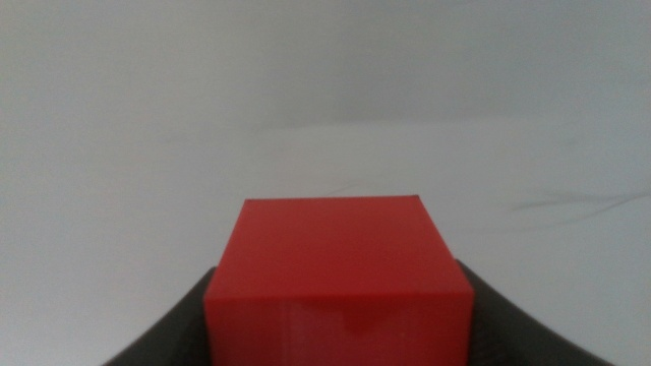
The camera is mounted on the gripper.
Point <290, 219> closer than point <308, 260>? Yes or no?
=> no
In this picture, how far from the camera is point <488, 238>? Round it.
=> about 20 centimetres
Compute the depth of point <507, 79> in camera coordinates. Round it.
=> about 18 centimetres
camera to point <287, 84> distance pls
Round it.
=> about 18 centimetres
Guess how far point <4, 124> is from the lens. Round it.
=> about 17 centimetres
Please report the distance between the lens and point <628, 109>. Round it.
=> about 18 centimetres
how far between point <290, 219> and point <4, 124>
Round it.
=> about 13 centimetres
